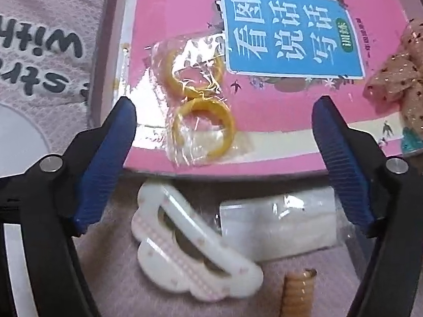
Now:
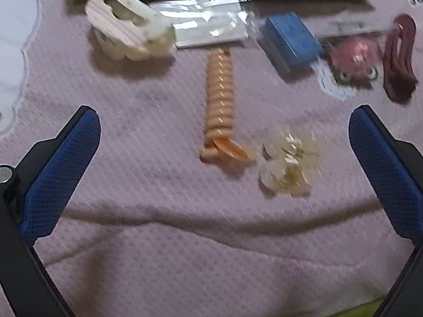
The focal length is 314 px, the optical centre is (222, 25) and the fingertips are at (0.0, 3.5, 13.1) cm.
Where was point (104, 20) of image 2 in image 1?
[165, 259]
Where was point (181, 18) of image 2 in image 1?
[261, 229]
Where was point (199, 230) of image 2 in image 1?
out of view
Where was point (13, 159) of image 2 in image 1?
out of view
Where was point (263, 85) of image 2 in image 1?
[340, 290]
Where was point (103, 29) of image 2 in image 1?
[166, 280]
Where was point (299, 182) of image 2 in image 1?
out of view
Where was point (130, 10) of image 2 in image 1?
[203, 254]
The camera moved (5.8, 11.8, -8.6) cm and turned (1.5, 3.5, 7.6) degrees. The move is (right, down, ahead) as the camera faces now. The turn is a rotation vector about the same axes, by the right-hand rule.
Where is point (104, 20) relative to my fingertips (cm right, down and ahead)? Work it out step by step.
Match in image 1: (165, 259)
Lens distortion: too large to triangulate
Estimated depth ≈ 19.8 cm
Right of the camera ≈ -7.9 cm
Down from the camera ≈ -0.4 cm
Offset = (right, down, depth) − fingertips = (-7.9, -0.4, 19.8) − (0.0, 3.5, 13.1) = (-7.9, -3.9, 6.7) cm
If I closed now, would that point be between the fingertips? no
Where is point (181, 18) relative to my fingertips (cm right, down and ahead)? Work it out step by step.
Match in image 1: (261, 229)
Lens distortion: too large to triangulate
Estimated depth ≈ 23.1 cm
Right of the camera = (x − centre x) × depth ÷ focal length = (181 − 222) × 23.1 ÷ 314 = -3.0 cm
Down from the camera = (y − centre y) × depth ÷ focal length = (18 − 25) × 23.1 ÷ 314 = -0.5 cm
Offset = (right, down, depth) − fingertips = (-3.0, -0.5, 23.1) − (0.0, 3.5, 13.1) = (-3.0, -4.0, 10.0) cm
If I closed now, would that point be between the fingertips? no
